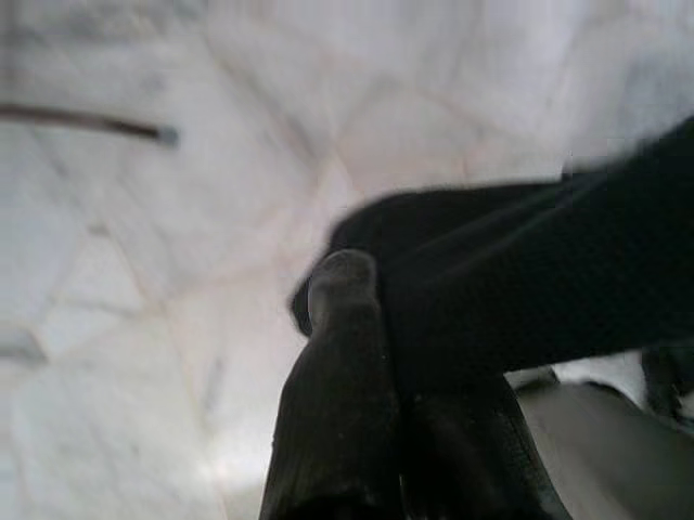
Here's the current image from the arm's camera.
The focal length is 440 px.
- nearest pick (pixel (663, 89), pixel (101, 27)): pixel (663, 89)
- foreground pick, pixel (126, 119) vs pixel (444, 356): pixel (444, 356)
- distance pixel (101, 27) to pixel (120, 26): 1.6 inches
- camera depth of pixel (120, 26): 31.1 inches
